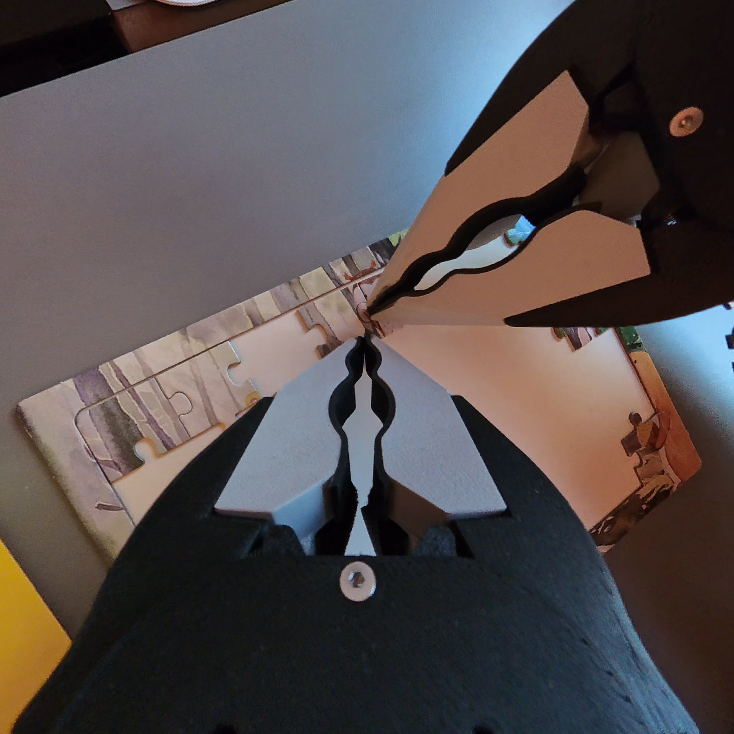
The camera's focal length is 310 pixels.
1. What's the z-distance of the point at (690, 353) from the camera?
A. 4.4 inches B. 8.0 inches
B
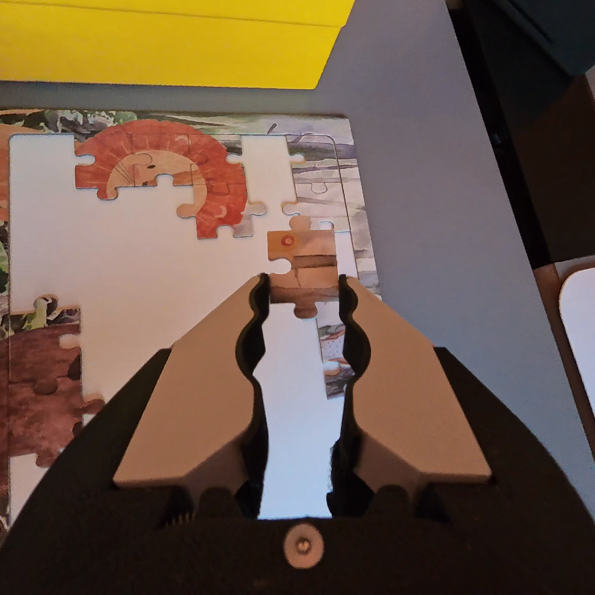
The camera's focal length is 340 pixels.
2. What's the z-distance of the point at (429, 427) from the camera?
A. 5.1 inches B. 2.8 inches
B
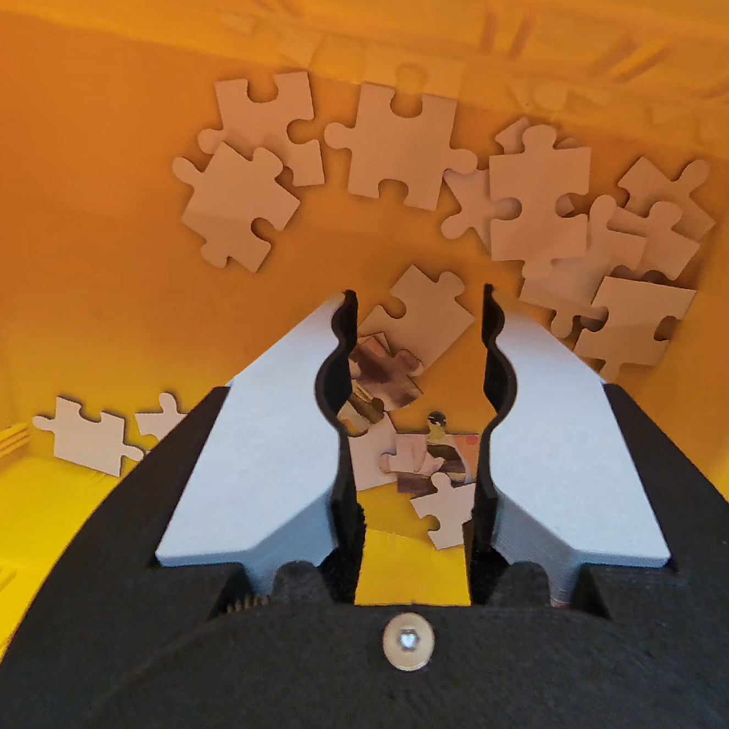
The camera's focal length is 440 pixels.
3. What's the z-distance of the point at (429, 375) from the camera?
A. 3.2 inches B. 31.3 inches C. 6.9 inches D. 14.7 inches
C
